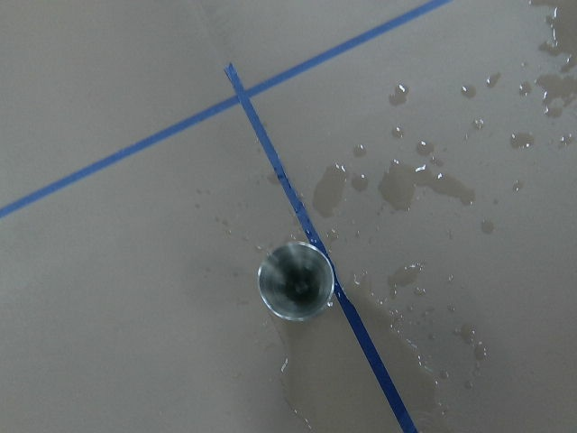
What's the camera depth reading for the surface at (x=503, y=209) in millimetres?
approximately 376 mm
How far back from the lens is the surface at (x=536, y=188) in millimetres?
approximately 378 mm
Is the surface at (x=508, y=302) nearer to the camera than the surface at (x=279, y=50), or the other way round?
the surface at (x=508, y=302)
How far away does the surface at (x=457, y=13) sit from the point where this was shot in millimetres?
approximately 427 mm
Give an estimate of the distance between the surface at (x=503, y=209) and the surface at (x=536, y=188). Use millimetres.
approximately 37 mm
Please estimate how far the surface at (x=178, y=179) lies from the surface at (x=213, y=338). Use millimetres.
approximately 156 mm
